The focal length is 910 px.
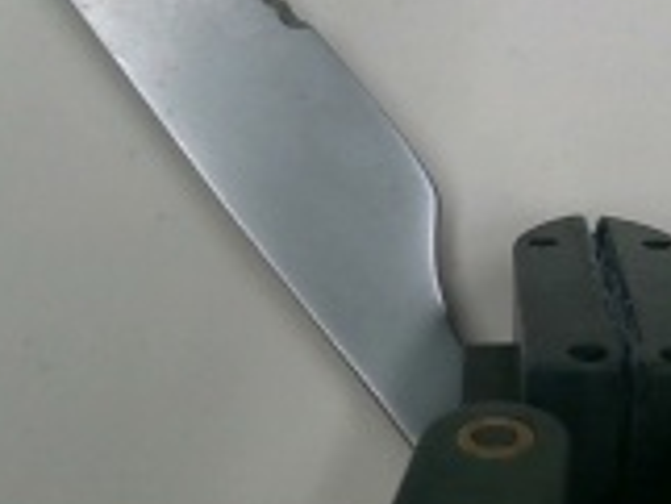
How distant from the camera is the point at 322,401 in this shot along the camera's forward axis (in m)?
0.110

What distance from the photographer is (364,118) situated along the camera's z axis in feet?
0.369

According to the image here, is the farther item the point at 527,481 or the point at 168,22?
the point at 168,22

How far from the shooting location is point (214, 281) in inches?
4.41

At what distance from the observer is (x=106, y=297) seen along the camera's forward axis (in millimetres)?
113

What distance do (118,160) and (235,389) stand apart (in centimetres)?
3.0

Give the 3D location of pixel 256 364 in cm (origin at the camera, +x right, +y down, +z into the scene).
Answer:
(-0.9, 1.3, 11.1)

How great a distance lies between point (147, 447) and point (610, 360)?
5.9 cm

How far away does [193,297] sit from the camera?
0.112 meters

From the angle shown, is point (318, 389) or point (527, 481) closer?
point (527, 481)

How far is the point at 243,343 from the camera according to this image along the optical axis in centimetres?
11.1

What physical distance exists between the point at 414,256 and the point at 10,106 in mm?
49

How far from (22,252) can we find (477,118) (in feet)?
0.181

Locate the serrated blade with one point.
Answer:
(252,106)

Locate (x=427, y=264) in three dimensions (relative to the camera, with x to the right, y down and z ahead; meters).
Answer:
(0.011, 0.002, 0.110)

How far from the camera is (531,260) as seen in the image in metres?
0.093

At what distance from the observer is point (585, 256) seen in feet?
0.307

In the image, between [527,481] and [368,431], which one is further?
[368,431]
